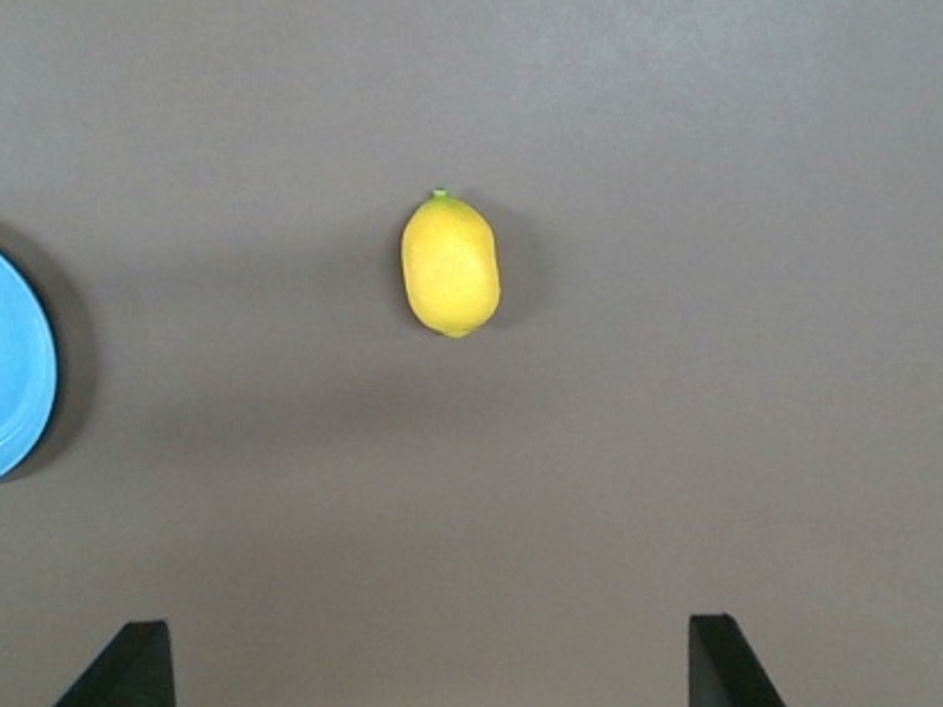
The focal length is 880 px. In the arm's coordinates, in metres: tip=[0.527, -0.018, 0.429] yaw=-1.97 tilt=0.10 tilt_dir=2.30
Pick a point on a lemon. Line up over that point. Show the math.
Lemon: pixel (449, 268)
Where the gripper would land: (493, 277)
Offset right in the image ≈ -0.026 m
Offset up in the image ≈ 0.008 m
Image right, in the arm's axes = (cos(yaw), sin(yaw)) = (cos(-1.97), sin(-1.97)) = (-0.389, -0.921)
Image up, in the arm's axes = (-sin(yaw), cos(yaw)) = (0.921, -0.389)
Move = offset right × image right + offset up × image up = -0.026 × (-0.389, -0.921) + 0.008 × (0.921, -0.389) = (0.017, 0.021) m
Goal = tip + move = (0.527, -0.018) + (0.017, 0.021) = (0.544, 0.003) m
Length of the move = √(0.017² + 0.021²) = 0.027 m
Lined up before the move (within 0.02 m)? 0.027 ≥ 0.02, so no
